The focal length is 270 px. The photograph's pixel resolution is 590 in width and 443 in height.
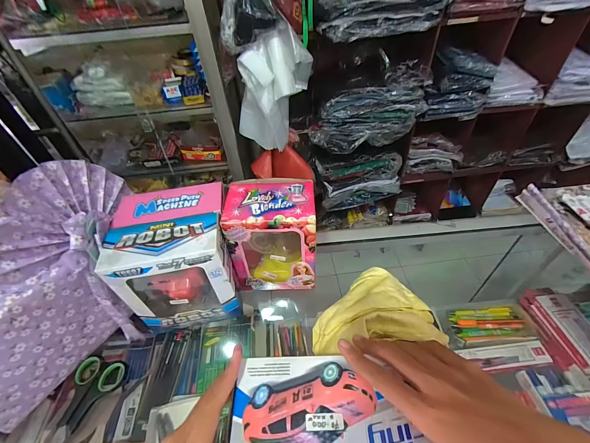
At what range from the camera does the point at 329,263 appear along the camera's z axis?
5.591 feet

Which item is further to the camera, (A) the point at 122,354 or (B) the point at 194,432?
(A) the point at 122,354

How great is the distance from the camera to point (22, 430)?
455 millimetres

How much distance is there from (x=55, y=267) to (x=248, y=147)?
1119 mm

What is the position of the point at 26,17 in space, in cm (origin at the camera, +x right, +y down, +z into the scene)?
(-70.8, -53.8, 72.4)

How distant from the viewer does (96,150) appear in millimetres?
1134

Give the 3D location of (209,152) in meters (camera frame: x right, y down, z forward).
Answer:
(-0.324, -0.261, 1.039)

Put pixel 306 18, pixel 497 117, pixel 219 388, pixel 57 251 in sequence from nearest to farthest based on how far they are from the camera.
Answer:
pixel 219 388
pixel 57 251
pixel 306 18
pixel 497 117

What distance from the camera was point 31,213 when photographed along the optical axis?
271 mm

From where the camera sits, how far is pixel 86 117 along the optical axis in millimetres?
965

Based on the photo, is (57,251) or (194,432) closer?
(194,432)

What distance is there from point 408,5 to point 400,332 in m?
0.891

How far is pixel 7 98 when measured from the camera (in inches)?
26.60

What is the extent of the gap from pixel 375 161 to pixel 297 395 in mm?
1078

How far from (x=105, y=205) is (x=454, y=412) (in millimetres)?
410

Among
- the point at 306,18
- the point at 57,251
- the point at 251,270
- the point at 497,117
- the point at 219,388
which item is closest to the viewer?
the point at 219,388

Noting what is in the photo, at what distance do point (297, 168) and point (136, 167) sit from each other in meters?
0.665

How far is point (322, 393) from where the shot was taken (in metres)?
0.235

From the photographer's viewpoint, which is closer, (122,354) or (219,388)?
(219,388)

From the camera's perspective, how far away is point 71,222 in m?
0.288

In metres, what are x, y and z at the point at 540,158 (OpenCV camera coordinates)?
(1.158, -0.299, 1.299)

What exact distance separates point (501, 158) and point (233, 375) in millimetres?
1477

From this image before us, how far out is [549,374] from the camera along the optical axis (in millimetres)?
493
